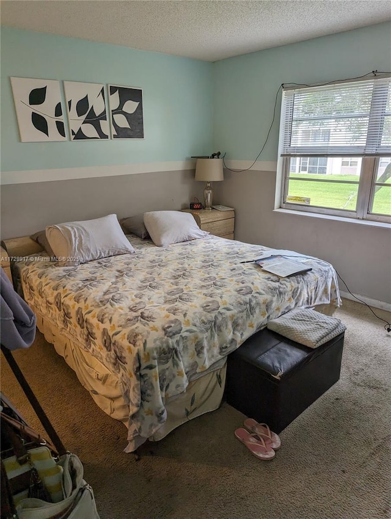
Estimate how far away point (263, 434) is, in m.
1.818
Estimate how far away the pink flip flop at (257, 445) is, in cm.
175.7
